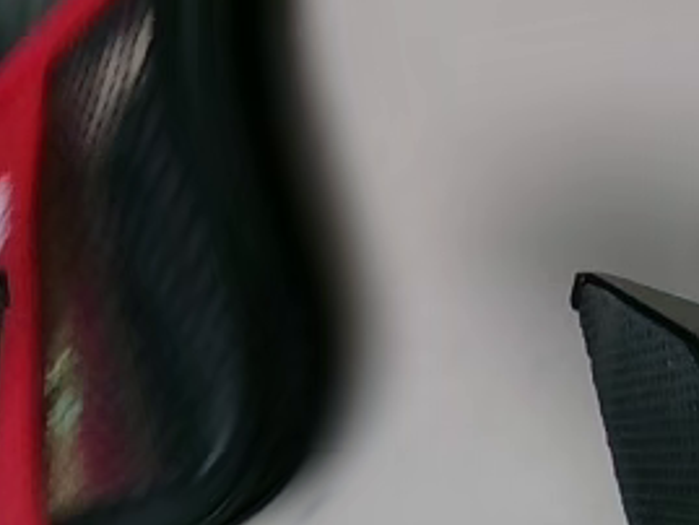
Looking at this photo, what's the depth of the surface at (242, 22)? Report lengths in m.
0.228
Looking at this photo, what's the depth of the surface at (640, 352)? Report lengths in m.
0.119
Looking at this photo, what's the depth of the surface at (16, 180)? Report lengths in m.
0.253
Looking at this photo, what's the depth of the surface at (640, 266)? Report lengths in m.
0.180
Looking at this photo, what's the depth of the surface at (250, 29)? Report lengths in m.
0.231
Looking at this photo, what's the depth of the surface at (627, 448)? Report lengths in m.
0.123
